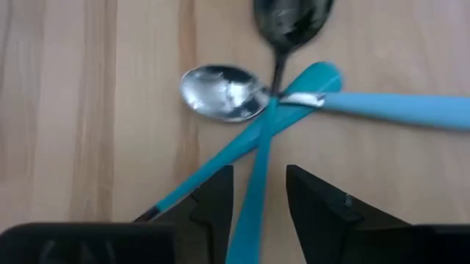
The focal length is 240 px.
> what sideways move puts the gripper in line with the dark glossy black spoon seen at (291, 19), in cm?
1.9 cm right
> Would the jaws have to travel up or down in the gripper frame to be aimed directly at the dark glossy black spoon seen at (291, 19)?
Up
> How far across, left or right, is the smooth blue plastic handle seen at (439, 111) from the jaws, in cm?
8.3 cm right
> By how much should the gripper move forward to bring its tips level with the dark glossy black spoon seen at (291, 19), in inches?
1.7 in
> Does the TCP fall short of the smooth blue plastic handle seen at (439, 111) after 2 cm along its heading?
No
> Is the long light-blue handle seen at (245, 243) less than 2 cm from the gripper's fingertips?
No
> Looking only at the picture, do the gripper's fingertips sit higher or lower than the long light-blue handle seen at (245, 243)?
Higher
